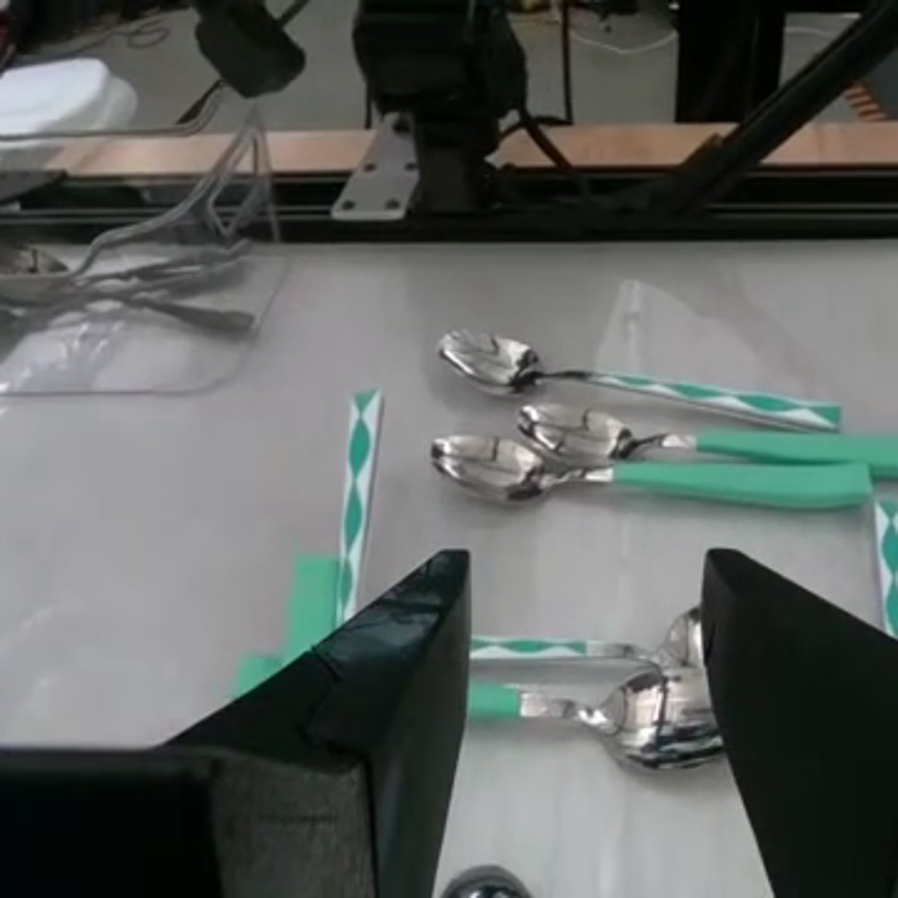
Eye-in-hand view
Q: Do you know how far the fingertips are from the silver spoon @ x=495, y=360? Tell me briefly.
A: 0.319 meters, roughly.
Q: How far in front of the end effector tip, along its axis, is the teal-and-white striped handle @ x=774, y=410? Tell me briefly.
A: I'd say 0.269 meters.
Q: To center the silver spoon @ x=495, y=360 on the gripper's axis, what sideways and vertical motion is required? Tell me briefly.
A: It's 0.017 meters to the left and 0.042 meters down.
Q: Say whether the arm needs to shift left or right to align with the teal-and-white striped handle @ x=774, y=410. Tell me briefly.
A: Easy: right.
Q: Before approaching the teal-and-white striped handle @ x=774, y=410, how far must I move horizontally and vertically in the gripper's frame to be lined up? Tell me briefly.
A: Move 0.115 meters to the right and 0.055 meters down.
